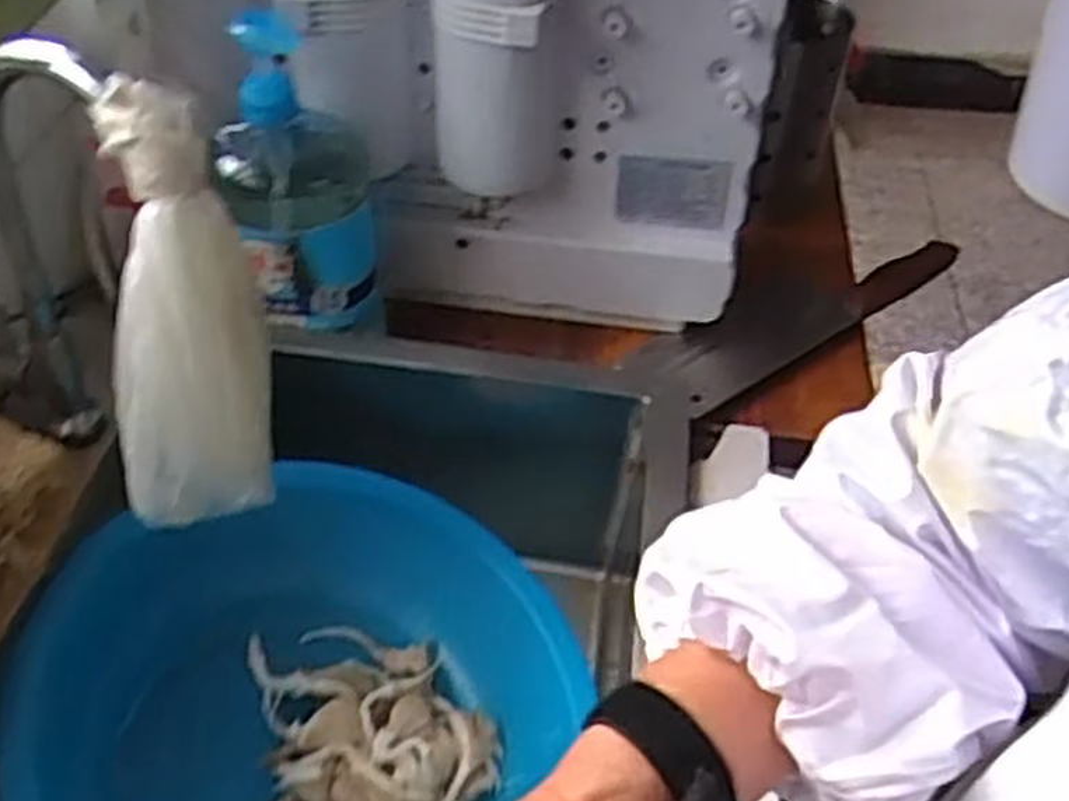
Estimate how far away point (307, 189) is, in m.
0.672
